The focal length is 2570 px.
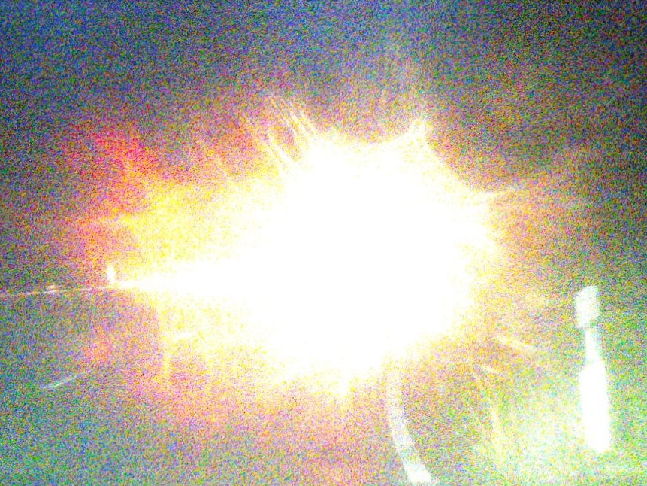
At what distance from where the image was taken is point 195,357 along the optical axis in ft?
103

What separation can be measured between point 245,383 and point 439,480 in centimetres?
1496

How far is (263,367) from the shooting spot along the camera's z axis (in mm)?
31223

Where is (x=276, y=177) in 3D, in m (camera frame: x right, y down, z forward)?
(-0.56, -0.80, 31.27)

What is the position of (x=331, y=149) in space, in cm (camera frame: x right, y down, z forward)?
(9, -113, 3132)

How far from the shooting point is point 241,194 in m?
31.3

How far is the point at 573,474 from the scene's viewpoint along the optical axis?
46.5ft

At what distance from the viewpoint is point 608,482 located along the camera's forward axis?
14.0 m

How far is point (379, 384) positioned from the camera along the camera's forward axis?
31.2m

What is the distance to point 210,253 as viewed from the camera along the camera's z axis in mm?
31325

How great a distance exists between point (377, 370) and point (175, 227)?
118 inches

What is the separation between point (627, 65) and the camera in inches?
1892

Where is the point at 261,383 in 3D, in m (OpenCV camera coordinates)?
(-0.75, 1.69, 31.33)

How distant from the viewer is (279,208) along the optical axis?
3125 cm
